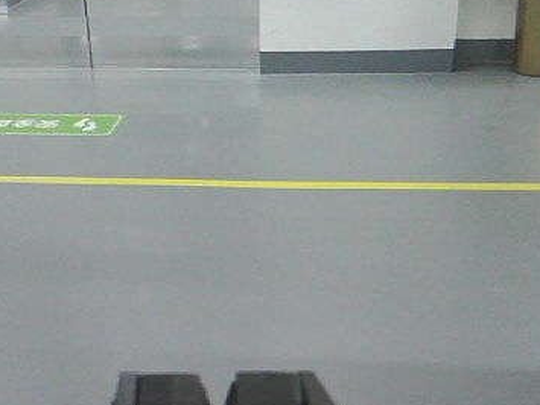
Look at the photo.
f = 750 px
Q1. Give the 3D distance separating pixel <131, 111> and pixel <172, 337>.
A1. 172 centimeters

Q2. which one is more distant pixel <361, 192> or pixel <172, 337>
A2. pixel <361, 192>

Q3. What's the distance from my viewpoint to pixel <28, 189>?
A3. 245 centimeters

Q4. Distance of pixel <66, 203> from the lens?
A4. 235 centimeters

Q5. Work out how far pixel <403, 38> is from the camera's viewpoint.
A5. 367 centimeters

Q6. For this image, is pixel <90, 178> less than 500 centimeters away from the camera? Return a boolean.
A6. true

